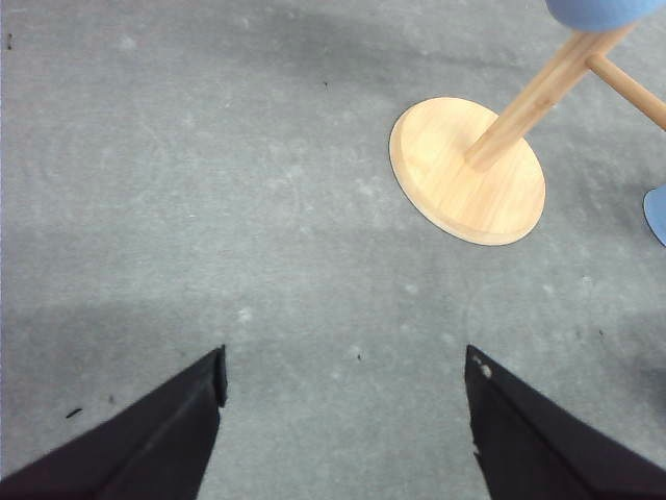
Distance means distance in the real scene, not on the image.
If I drew a straight line from pixel <431, 94> to pixel <27, 114>, how long would it be? No need to be exact. Tell me briefly. Answer: The straight-line distance between pixel <431, 94> and pixel <27, 114> is 335 mm.
If I drew a straight line from pixel <630, 267> to pixel <605, 479>, how long would it be? No need to be exact. Tell me briefly. Answer: The straight-line distance between pixel <630, 267> and pixel <605, 479> is 436 mm.
If I drew a straight line from pixel <399, 226> to pixel <144, 357>, how long would it be? No need to be exact. Tell me briefly. Answer: The straight-line distance between pixel <399, 226> and pixel <144, 357> is 206 mm.
Which is the more faraway one, pixel <605, 479> or pixel <117, 167>? Use a full sentence. Answer: Of pixel <605, 479> and pixel <117, 167>, the more distant from the viewpoint is pixel <117, 167>.
